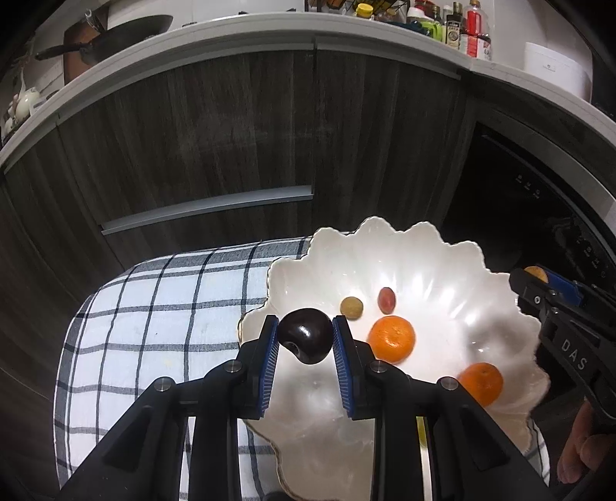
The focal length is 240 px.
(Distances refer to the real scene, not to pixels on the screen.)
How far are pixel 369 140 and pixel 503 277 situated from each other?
402mm

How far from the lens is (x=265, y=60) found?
12.03 inches

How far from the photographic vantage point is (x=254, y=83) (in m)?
0.338

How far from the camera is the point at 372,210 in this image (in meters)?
0.615

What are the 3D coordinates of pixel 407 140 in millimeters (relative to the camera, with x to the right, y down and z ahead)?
(242, -289, 471)

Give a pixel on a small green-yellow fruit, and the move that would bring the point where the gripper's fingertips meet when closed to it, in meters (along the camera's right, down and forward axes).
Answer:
[351,307], offset (0.047, 0.010, 0.099)

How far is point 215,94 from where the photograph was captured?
337 millimetres

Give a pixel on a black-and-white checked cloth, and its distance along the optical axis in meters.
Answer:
[154, 316], 0.238 meters

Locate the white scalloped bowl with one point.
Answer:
(454, 266)

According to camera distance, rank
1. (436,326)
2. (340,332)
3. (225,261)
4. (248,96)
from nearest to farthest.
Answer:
(340,332), (436,326), (225,261), (248,96)

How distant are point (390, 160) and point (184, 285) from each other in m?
0.509

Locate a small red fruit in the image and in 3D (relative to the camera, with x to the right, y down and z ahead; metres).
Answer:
(386,298), at (0.086, 0.038, 0.239)

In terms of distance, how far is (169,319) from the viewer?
9.35 inches

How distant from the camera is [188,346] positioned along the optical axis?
0.217m

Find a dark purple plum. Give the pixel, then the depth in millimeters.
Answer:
(305, 341), 109 millimeters

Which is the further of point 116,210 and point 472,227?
point 472,227

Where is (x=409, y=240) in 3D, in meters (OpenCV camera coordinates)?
(0.119, -0.025, 0.251)

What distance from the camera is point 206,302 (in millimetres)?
256

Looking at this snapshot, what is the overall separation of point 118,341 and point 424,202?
763 millimetres

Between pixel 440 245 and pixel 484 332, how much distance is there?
4.47 inches

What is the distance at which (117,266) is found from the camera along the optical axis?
0.569m

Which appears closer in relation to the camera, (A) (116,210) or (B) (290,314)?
(B) (290,314)
